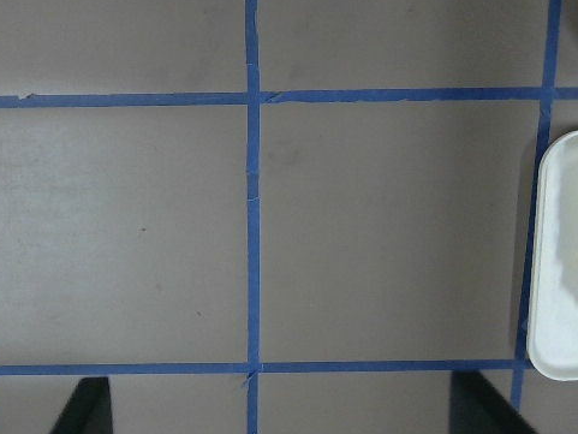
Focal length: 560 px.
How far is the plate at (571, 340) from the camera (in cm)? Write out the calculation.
Physical size ~ 22.3 cm
Opposite edges: (572, 132), (572, 379)
Size in the image = 379 - 132 = 247 px
Depth = focal length * physical size / size in the image = 560 * 22.3 / 247 = 50.6 cm
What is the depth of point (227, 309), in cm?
49.0
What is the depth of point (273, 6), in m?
0.440
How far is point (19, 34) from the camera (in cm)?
44.2
